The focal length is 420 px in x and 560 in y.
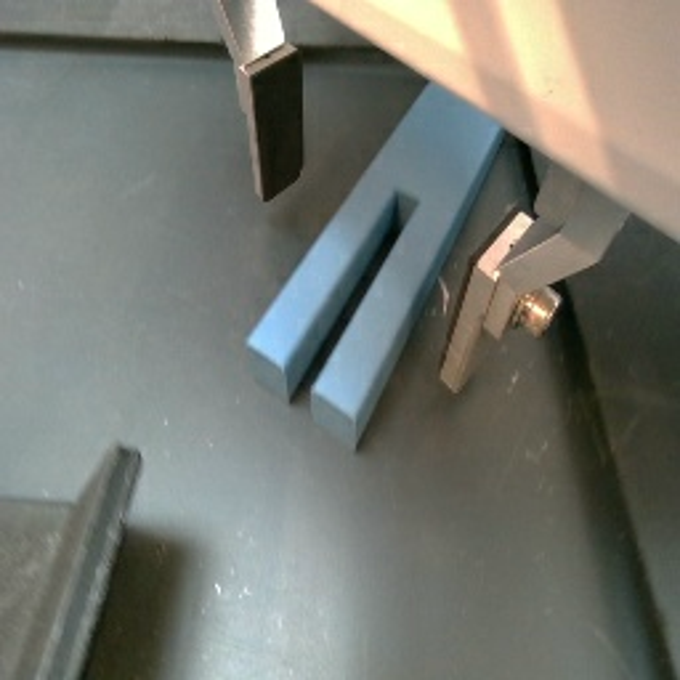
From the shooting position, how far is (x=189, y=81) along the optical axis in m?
0.234

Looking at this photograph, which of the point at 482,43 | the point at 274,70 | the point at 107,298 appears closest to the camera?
the point at 482,43

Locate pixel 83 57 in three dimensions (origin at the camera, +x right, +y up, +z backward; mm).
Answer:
(-150, 130, -249)

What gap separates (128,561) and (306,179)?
135 mm

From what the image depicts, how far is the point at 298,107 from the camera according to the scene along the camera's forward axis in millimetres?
151

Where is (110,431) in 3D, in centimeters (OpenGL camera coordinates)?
(-7.1, -2.1, -13.2)

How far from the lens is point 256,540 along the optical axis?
116 millimetres

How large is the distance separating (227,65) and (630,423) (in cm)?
23.7

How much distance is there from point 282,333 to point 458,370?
5.3 centimetres

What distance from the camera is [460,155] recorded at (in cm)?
17.2

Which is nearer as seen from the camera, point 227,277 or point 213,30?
point 227,277

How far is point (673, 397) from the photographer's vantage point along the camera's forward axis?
10.8 cm

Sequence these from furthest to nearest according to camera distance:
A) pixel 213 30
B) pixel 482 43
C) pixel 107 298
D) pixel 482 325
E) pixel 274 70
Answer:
1. pixel 213 30
2. pixel 107 298
3. pixel 274 70
4. pixel 482 325
5. pixel 482 43

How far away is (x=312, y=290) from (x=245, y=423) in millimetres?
39

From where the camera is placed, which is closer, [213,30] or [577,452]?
[577,452]

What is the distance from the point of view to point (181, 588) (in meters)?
0.110

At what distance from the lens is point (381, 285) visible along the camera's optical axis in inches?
5.47

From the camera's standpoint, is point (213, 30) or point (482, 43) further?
point (213, 30)

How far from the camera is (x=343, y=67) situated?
23.8cm

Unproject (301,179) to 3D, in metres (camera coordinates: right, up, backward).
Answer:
(-0.014, 0.056, -0.191)

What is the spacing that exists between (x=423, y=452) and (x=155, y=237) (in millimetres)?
127

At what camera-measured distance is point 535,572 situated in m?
0.111

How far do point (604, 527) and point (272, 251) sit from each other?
0.434 ft
